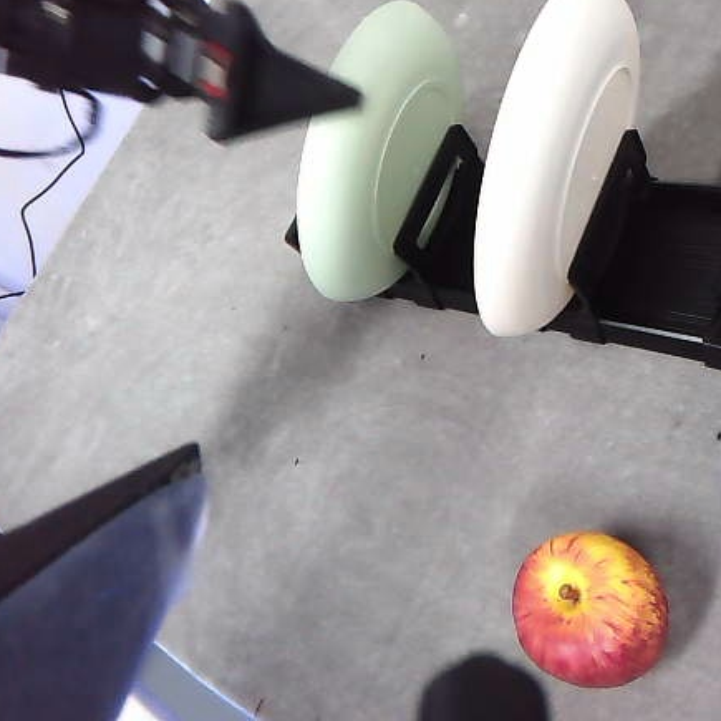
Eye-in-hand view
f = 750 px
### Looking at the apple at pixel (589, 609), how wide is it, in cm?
7.3cm

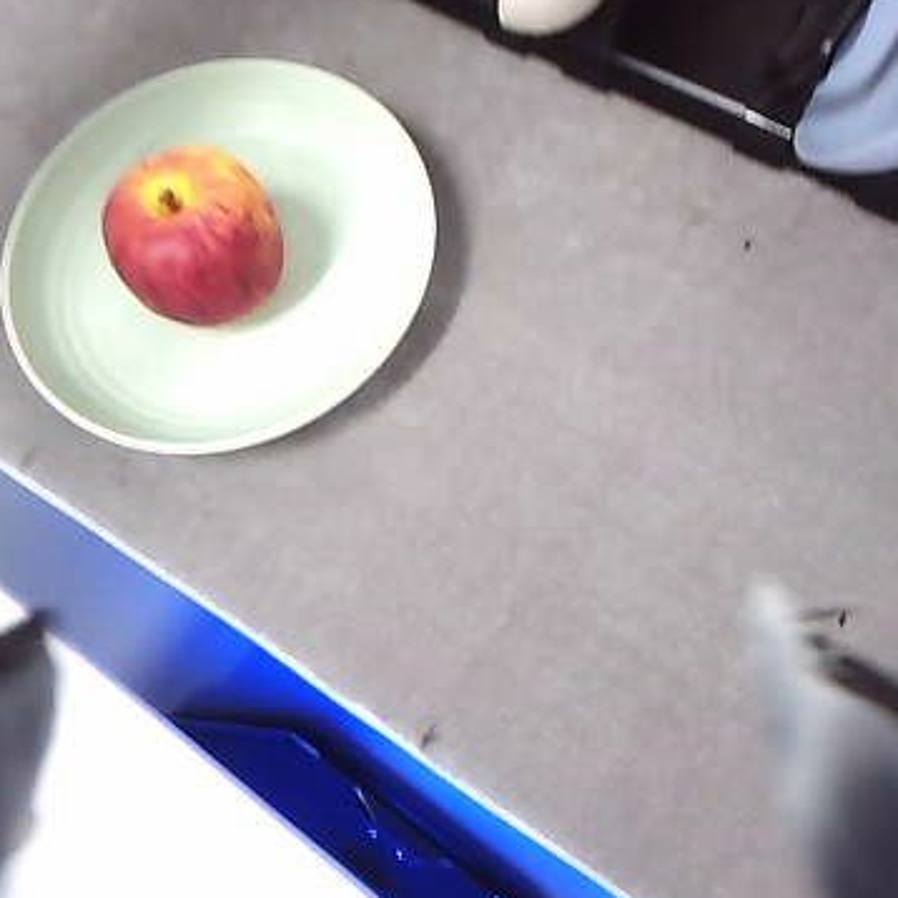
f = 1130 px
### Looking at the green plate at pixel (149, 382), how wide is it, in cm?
19.9cm

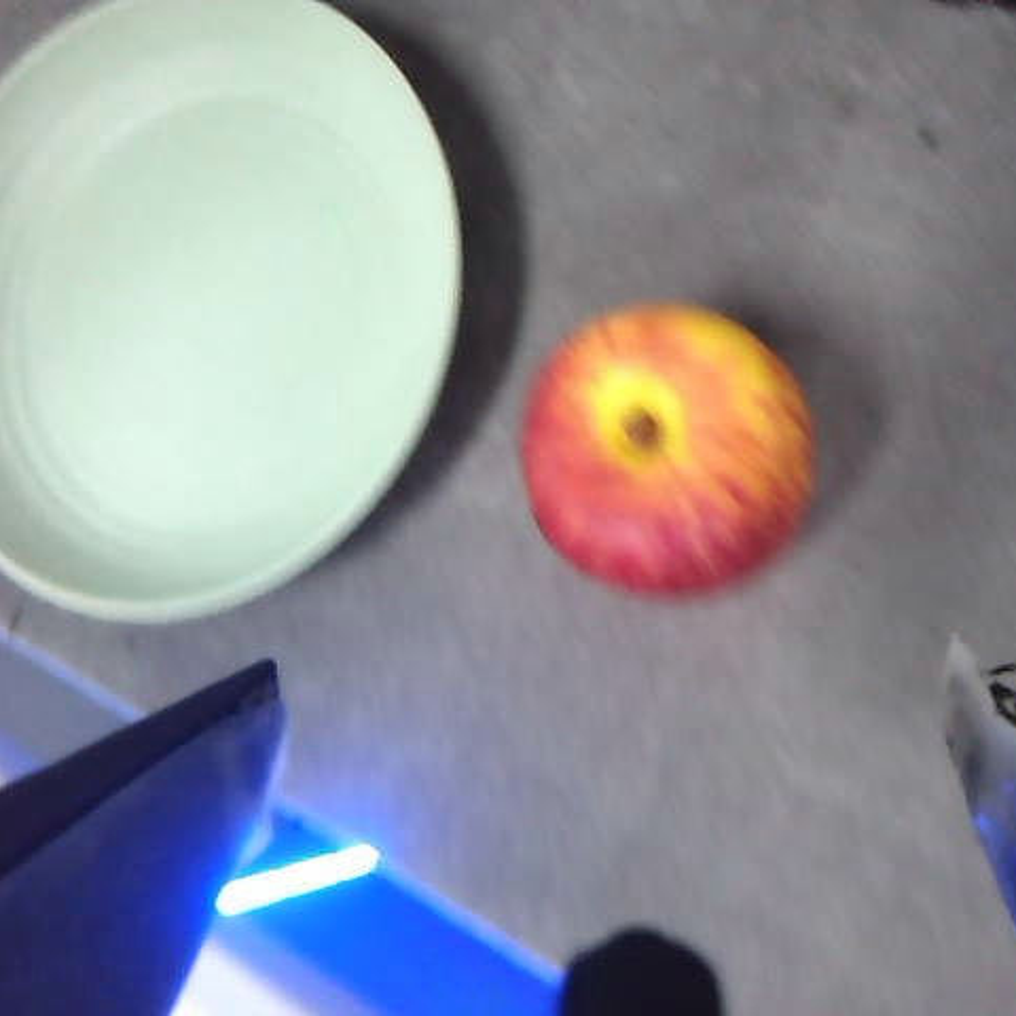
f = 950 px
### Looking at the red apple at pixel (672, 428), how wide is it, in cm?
6.9cm

